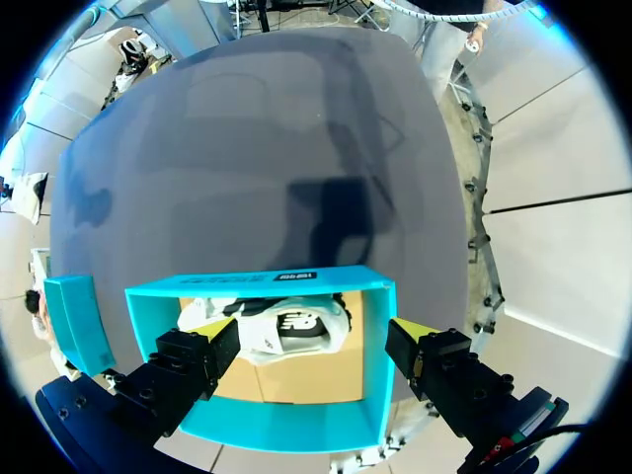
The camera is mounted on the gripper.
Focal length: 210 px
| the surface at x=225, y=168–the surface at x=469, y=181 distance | 57.2 inches |
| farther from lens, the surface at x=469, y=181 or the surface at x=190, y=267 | the surface at x=469, y=181 |
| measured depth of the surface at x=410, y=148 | 13.7 inches |
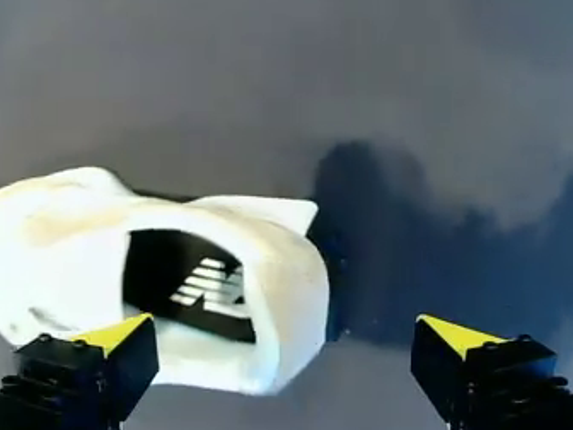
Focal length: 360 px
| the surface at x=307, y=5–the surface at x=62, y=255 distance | 8.4 inches |
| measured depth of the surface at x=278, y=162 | 8.8 inches |
